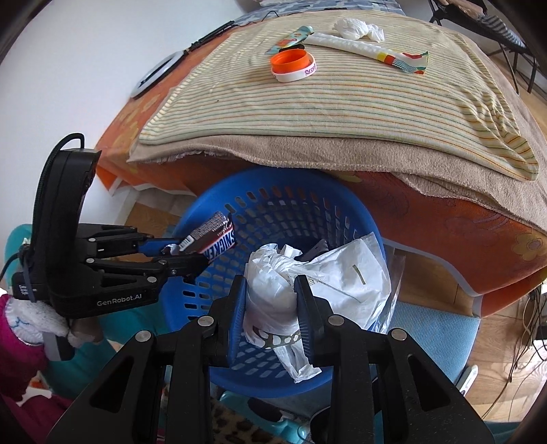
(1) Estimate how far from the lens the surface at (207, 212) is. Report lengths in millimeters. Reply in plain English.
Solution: Looking through the camera, the surface at (207, 212) is about 271mm away.
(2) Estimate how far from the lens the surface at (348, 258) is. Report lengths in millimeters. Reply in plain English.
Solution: Looking through the camera, the surface at (348, 258) is about 155mm away.
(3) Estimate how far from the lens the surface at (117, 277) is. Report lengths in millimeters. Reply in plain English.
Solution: Looking through the camera, the surface at (117, 277) is about 111mm away.
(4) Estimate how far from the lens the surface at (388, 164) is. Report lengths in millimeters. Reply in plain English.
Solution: Looking through the camera, the surface at (388, 164) is about 131mm away.
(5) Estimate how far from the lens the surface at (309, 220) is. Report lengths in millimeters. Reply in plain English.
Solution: Looking through the camera, the surface at (309, 220) is about 322mm away.
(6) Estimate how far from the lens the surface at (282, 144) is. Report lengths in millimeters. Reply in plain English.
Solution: Looking through the camera, the surface at (282, 144) is about 172mm away.
